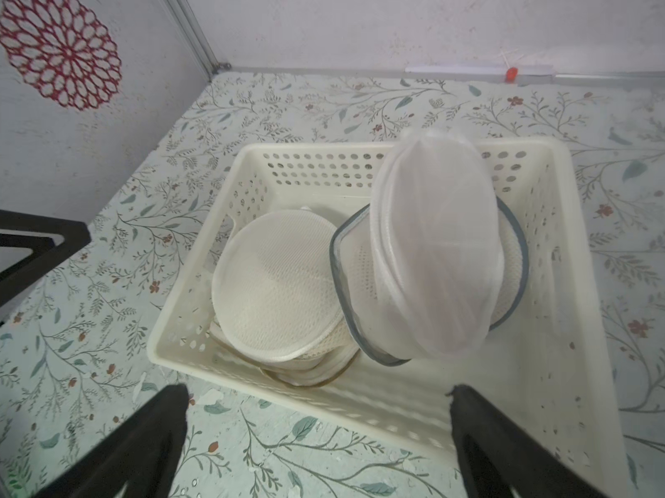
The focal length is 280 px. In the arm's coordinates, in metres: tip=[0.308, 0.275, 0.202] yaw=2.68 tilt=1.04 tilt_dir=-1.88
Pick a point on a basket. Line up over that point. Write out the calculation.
Basket: pixel (188, 341)
Spot straight below the gripper: (371, 419)
Offset right in the picture ≈ -0.179 m
Offset up in the picture ≈ 0.065 m
Picture right, in the arm's axes = (cos(yaw), sin(yaw)) = (cos(2.68), sin(2.68)) = (-0.895, 0.445)
Picture up, in the arm's axes = (-sin(yaw), cos(yaw)) = (-0.445, -0.895)
Move = offset right × picture right + offset up × picture up = -0.179 × (-0.895, 0.445) + 0.065 × (-0.445, -0.895) = (0.131, -0.138) m
Target = tip + move = (0.308, 0.275) + (0.131, -0.138) = (0.439, 0.137) m
Distance to move = √(0.131² + (-0.138)²) = 0.190 m
Lined up to begin with (within 0.02 m)? 0.190 ≥ 0.02, so no
